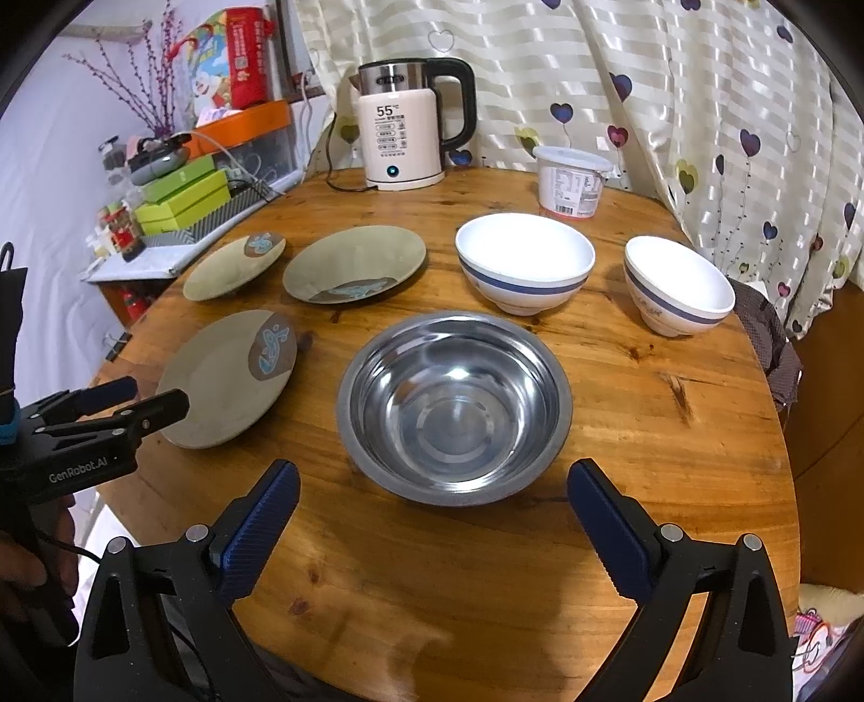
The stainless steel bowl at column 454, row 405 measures 12.8 centimetres across.
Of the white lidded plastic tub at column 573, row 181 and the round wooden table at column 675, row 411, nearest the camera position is the round wooden table.
